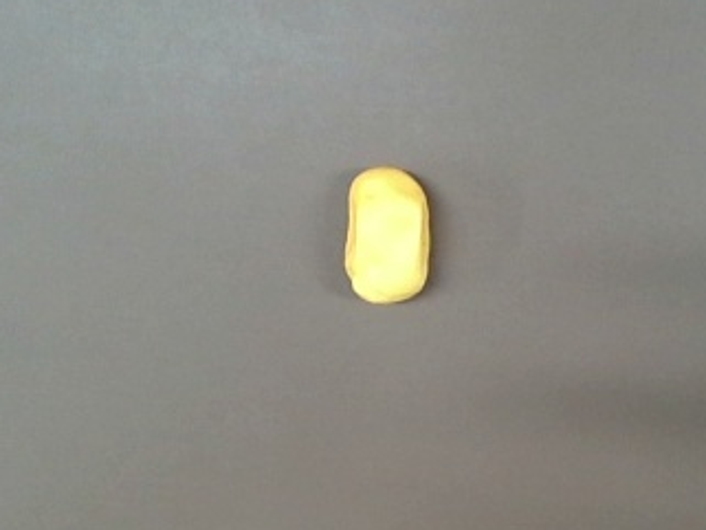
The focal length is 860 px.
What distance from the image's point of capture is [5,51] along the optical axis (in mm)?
643

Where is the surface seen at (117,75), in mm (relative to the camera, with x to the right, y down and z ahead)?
(-163, -132, 632)

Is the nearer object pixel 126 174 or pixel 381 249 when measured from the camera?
pixel 381 249

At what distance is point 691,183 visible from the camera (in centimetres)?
57.6

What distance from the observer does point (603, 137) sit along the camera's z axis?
0.582m

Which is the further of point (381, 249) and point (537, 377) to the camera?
point (537, 377)

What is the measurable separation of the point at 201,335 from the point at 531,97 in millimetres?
295

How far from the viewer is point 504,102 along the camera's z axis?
1.939ft

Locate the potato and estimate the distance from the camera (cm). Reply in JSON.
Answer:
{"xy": [390, 238], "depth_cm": 57.3}

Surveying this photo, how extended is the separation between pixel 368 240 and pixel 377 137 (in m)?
0.081

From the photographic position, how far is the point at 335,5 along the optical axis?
60.1cm

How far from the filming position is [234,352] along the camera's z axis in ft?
2.125

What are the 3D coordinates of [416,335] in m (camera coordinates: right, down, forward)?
(0.047, 0.052, 0.623)

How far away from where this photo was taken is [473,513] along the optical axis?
63.3 centimetres

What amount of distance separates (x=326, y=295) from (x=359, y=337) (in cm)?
3.9

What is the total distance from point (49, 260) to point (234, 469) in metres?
0.208

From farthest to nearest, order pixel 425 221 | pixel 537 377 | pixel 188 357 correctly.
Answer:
1. pixel 188 357
2. pixel 537 377
3. pixel 425 221

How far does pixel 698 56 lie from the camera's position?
56.5cm
